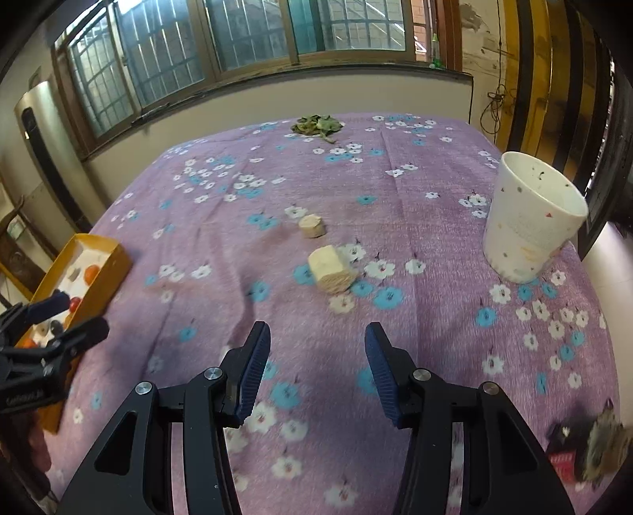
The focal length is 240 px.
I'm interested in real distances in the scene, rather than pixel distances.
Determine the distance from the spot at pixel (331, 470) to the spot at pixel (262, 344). About 10.8 cm.
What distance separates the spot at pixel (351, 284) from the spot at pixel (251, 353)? About 13.8 cm.
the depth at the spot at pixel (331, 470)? About 11.8 cm.
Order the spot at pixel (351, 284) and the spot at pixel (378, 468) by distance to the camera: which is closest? The spot at pixel (378, 468).
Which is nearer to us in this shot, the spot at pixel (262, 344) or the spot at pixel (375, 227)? The spot at pixel (262, 344).
